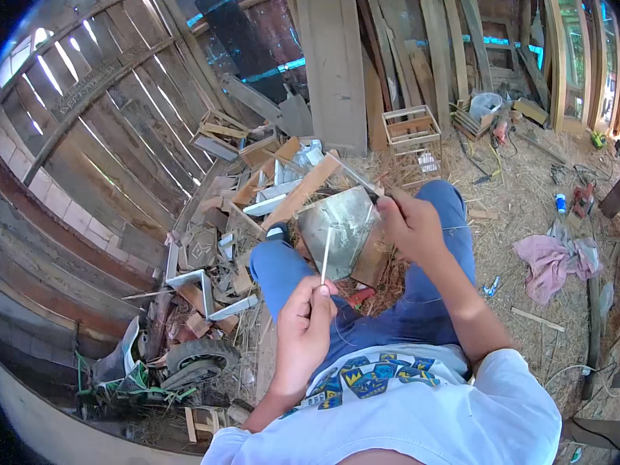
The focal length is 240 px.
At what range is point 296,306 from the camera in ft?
0.900

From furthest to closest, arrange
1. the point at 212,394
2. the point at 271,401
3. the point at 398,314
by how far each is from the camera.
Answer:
1. the point at 212,394
2. the point at 398,314
3. the point at 271,401

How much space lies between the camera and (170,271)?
1.212 metres

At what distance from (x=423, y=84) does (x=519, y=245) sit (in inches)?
36.66

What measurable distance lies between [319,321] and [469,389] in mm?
210

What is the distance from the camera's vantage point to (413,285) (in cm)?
49.6

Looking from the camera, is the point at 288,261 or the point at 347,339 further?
the point at 288,261

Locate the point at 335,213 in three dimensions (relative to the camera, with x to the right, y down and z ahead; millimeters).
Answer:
(99, -72, 907)

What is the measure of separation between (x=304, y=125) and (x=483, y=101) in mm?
1122

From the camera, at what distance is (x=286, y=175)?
4.598ft

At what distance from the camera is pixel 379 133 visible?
1230 mm

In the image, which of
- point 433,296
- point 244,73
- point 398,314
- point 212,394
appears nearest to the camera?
point 433,296

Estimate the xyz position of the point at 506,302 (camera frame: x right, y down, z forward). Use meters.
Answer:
(0.779, 0.282, 0.678)

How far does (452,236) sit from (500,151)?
0.999 m

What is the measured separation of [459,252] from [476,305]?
0.154 meters

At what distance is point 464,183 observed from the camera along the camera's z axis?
0.955 meters

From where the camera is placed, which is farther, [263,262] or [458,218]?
[263,262]

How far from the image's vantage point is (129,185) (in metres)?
1.158

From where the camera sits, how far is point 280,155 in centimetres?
145.1

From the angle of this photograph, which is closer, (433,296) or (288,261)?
(433,296)

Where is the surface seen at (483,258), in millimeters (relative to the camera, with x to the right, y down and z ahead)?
(724, 108, 803)

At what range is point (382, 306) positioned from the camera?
92.5 centimetres

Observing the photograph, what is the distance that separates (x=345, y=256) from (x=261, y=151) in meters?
0.949
